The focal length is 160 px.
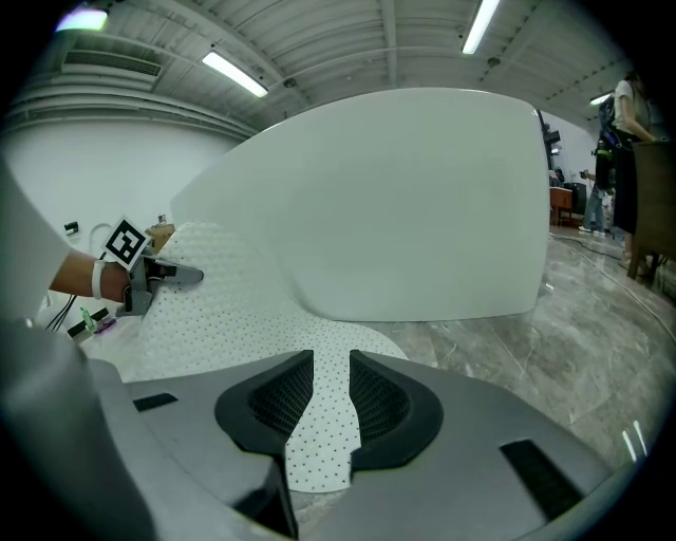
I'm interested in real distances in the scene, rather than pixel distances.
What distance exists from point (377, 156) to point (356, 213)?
12.9 centimetres

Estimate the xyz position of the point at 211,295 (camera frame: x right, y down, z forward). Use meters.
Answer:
(-0.258, 0.049, 0.282)

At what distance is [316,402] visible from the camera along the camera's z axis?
23.5cm

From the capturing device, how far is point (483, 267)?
0.960 ft

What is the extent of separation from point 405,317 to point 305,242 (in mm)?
323

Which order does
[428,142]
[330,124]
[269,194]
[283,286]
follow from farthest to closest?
1. [283,286]
2. [269,194]
3. [330,124]
4. [428,142]

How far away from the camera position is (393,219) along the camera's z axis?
320 millimetres

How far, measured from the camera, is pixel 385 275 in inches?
14.55

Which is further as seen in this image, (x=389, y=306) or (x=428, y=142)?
(x=389, y=306)

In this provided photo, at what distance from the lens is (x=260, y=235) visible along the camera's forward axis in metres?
0.43

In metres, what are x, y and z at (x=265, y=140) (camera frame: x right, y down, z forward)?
(-0.181, -0.340, 0.324)

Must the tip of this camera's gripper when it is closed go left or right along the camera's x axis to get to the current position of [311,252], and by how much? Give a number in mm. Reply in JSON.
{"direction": "left", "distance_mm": 57}

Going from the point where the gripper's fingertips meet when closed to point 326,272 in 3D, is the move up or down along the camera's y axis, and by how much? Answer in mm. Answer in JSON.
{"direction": "up", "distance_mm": 52}

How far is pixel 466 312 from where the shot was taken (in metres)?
0.34

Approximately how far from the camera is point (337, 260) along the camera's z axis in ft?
1.28

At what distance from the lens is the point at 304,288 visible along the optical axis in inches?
17.67

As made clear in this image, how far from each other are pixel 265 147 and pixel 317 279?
14.89 inches

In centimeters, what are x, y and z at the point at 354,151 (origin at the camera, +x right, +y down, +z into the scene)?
(3.9, -25.3, 29.0)

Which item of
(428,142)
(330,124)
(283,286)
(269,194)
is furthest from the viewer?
(283,286)

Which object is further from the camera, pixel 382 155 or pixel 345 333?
pixel 345 333

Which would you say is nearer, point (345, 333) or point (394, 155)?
point (394, 155)

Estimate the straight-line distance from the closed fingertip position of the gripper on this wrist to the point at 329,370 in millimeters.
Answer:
244

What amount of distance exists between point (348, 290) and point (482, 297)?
0.35m

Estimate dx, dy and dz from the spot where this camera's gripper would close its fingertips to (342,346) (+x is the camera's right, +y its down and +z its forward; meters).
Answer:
(0.023, 0.122, 0.250)

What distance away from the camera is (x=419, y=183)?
0.915 feet

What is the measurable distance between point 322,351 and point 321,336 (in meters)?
0.05

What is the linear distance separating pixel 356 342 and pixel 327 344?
0.07 m
